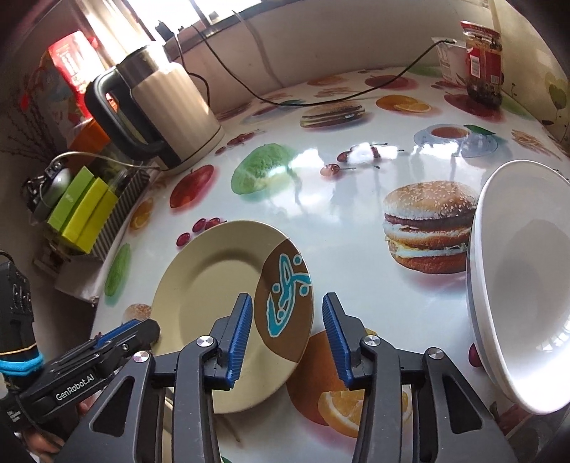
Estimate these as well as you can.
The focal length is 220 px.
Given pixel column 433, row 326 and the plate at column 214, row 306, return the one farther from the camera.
plate at column 214, row 306

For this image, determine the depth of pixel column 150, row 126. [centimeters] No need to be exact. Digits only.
26

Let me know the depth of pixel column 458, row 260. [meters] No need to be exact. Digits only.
0.11

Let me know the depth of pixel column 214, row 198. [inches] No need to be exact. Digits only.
10

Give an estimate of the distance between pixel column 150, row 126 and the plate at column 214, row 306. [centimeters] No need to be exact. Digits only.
30

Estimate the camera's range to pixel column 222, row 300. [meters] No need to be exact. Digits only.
0.16

